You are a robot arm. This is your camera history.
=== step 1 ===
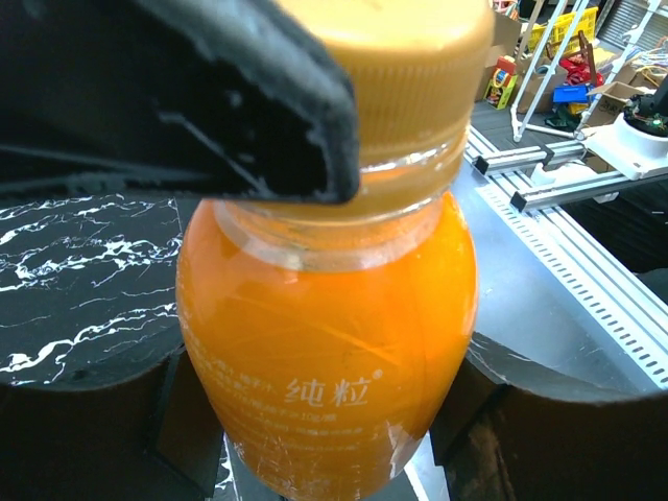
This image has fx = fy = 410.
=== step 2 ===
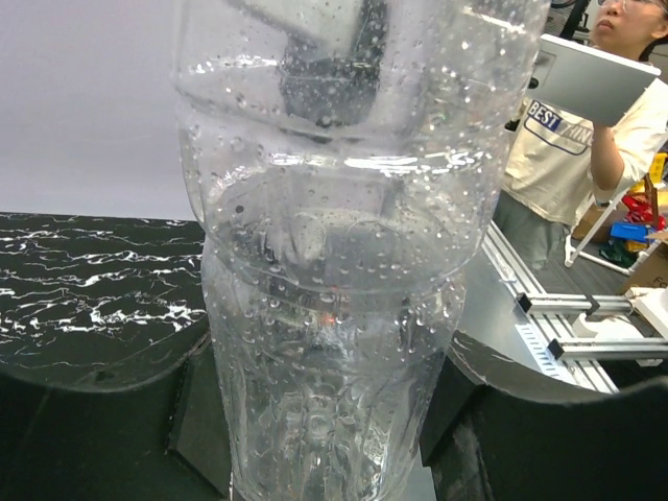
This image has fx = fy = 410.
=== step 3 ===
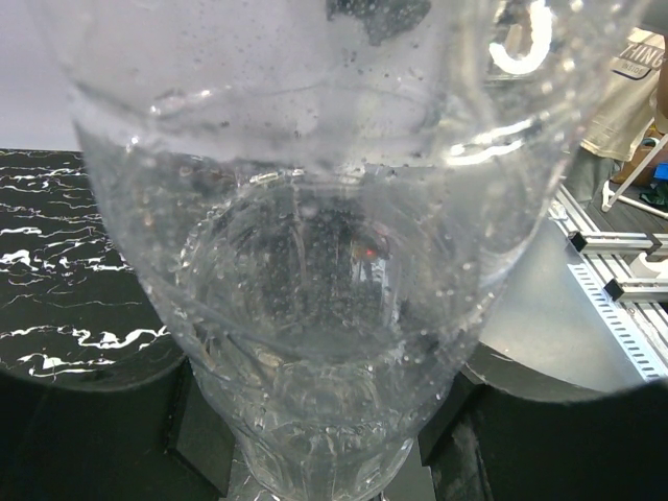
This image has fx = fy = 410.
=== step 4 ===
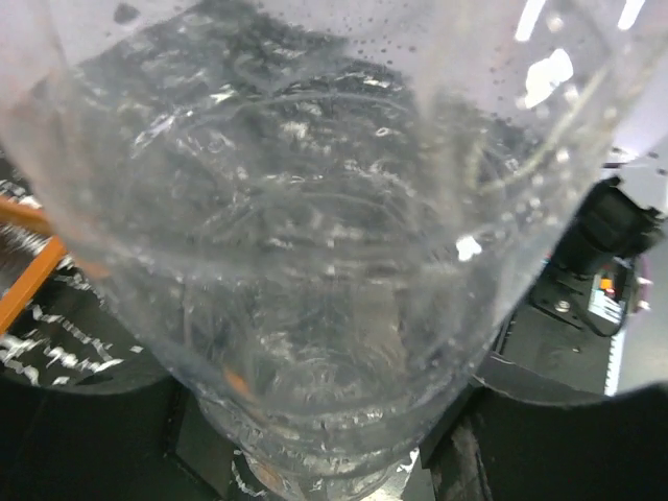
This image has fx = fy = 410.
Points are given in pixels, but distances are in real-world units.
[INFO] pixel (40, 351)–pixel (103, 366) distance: 2.5 inches
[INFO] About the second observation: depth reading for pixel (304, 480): 3.8 inches
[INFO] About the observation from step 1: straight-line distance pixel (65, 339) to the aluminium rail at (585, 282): 28.0 inches
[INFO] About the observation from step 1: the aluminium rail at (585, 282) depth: 23.9 inches
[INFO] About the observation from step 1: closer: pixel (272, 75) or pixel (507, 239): Pixel (272, 75)
